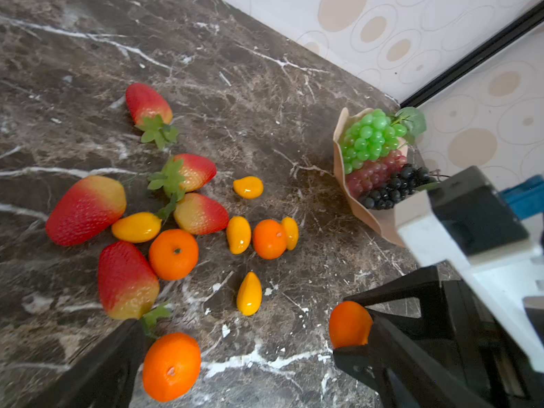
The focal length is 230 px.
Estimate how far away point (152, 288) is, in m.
0.185
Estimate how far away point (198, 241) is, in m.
0.248
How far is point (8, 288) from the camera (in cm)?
16.4
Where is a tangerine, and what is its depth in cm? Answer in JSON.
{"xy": [174, 249], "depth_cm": 20.3}
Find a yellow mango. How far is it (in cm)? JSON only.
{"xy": [250, 294], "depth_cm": 23.2}
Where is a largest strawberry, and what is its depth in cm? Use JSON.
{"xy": [91, 207], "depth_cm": 18.3}
